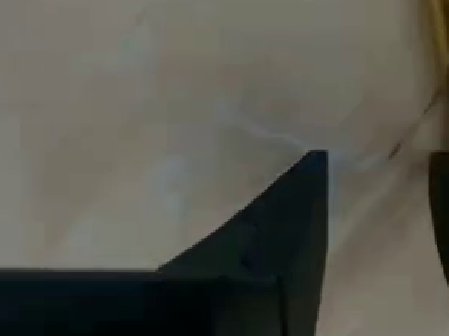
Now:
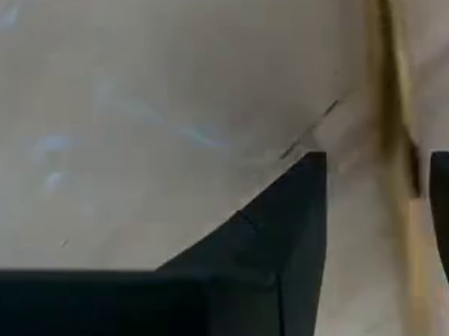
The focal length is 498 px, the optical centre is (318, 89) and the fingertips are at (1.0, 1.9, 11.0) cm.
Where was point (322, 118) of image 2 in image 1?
[422, 118]
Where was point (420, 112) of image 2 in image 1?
out of view
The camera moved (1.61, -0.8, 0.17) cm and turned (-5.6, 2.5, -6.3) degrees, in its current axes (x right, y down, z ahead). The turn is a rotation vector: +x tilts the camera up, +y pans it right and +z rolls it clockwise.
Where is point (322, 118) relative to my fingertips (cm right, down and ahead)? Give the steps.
In image 1: (422, 118)
Lens distortion: small
With the camera's turn undone = (422, 118) rotated by (5.6, -2.5, 6.3) degrees = (398, 79)
Shift in x = 398 - 322 = 76 px
Pixels from centre = 398 - 318 = 80 px
Depth = (focal length * move right - pixels from centre * move ahead) / shift = (498 * 1.61 - 80 * 0.17) / 76 = (801.78 - 13.6) / 76 = 788.18 / 76 = 10.4 cm
Right of the camera = (x - centre x) * depth / focal length = (322 - 318) * 10.4 / 498 = 0.1 cm
Down from the camera = (y - centre y) * depth / focal length = (118 - 89) * 10.4 / 498 = 0.6 cm
Offset = (right, down, depth) - fingertips = (0.1, 0.6, 10.4) - (1.0, 1.9, 11.0) = (-0.9, -1.3, -0.6) cm
If I closed now, would that point be between the fingertips? maybe
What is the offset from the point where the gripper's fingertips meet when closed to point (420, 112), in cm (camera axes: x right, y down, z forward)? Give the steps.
In image 1: out of view, so can't triangulate
Depth by eye ≈ 10.9 cm
Right of the camera = (x - centre x) * depth / focal length = (420 - 318) * 10.9 / 498 = 2.2 cm
Down from the camera = (y - centre y) * depth / focal length = (112 - 89) * 10.9 / 498 = 0.5 cm
Offset = (right, down, depth) - fingertips = (2.2, 0.5, 10.9) - (1.0, 1.9, 11.0) = (1.2, -1.4, -0.1) cm
If I closed now, would that point be between the fingertips? maybe
